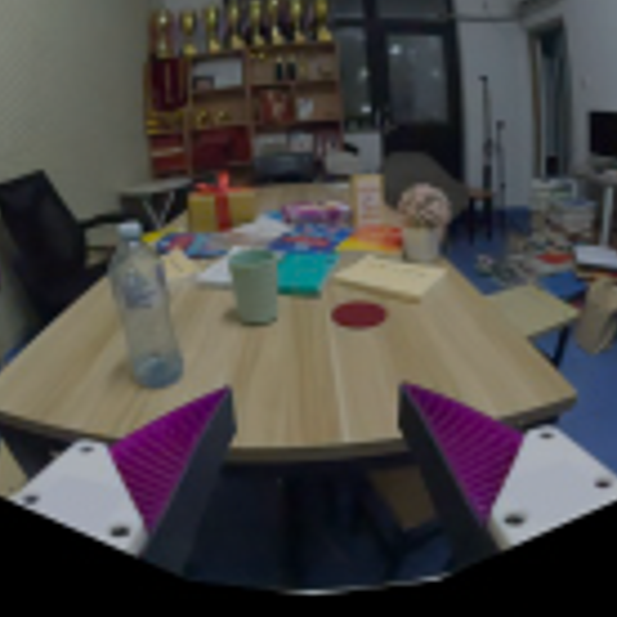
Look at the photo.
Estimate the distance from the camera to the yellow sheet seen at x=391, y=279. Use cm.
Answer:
75.0 cm
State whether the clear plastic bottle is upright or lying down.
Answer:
Upright
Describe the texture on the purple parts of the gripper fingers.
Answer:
Fine parallel ridges
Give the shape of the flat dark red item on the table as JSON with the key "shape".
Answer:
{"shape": "round"}
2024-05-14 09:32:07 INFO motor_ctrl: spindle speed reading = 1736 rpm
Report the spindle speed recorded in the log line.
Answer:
The recorded spindle speed is 1736 rpm.
